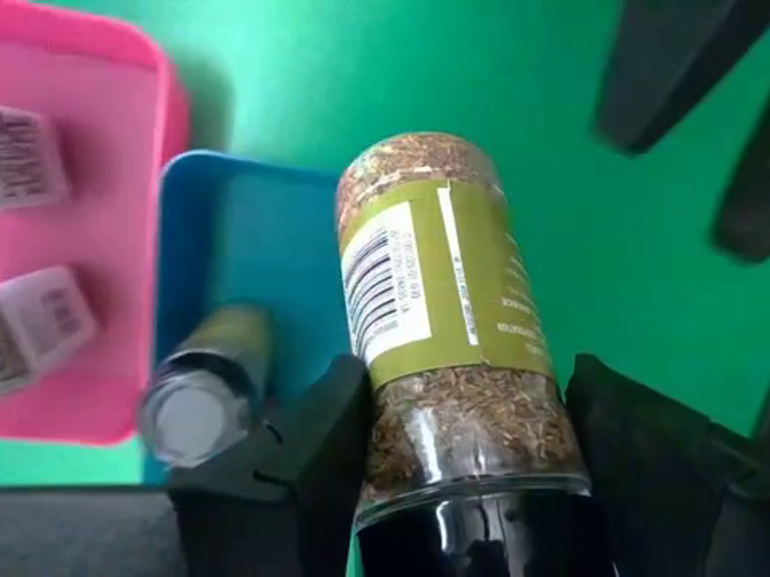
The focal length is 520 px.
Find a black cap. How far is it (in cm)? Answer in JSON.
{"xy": [518, 531], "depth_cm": 7.7}
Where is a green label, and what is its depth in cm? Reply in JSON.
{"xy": [440, 306], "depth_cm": 9.7}
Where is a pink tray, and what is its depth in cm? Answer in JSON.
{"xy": [58, 63], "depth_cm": 24.7}
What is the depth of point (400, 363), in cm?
9.4
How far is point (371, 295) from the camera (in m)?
0.107
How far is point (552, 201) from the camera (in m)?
0.315
